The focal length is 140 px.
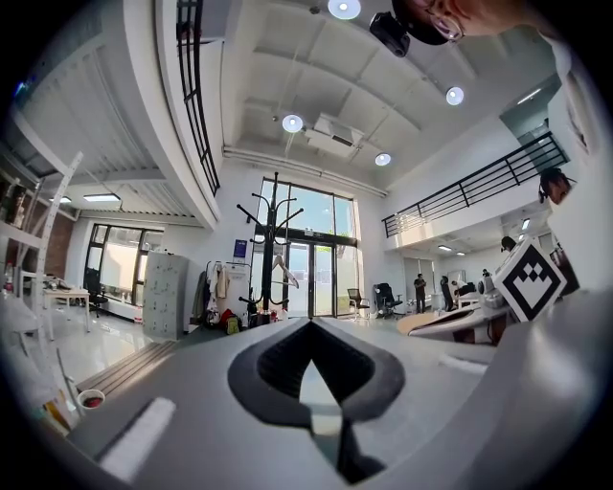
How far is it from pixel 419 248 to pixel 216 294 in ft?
20.843

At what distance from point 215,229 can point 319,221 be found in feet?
10.144

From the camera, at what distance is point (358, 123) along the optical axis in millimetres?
3627

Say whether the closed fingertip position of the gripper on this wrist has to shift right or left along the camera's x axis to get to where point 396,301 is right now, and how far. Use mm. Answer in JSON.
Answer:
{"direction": "right", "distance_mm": 2612}

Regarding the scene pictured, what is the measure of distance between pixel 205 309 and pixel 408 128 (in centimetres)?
763.4

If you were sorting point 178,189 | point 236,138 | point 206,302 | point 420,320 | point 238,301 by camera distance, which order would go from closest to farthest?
point 420,320 < point 178,189 < point 206,302 < point 238,301 < point 236,138

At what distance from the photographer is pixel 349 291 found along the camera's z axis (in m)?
4.360

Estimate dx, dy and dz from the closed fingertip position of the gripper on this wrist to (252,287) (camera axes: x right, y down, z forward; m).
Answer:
(-1.348, 0.976, 3.151)

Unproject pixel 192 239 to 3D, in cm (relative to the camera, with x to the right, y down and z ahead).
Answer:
(-282.5, -12.4, 299.5)

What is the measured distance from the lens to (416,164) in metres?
3.888

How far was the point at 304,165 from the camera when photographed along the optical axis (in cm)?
417.1

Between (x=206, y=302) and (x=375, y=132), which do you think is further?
(x=375, y=132)

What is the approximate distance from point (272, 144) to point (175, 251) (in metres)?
4.384

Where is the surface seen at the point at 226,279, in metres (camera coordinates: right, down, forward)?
(-1.853, 0.799, 2.975)

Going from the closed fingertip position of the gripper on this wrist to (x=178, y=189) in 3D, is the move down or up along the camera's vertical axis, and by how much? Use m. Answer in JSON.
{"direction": "up", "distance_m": 0.854}

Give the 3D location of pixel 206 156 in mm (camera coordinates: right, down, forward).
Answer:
(-2176, -1893, 2425)

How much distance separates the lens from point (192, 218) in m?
3.020

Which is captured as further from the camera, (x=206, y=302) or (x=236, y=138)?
(x=236, y=138)

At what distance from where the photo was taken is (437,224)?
3.312 meters

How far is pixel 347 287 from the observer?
4.507 meters

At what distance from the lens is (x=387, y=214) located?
511.7 centimetres

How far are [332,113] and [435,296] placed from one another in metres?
7.749

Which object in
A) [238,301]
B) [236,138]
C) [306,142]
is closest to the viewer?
[238,301]

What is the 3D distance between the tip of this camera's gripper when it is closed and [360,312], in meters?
4.957

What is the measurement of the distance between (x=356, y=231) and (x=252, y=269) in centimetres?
363.8

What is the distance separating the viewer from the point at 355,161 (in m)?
5.044

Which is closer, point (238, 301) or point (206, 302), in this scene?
point (206, 302)
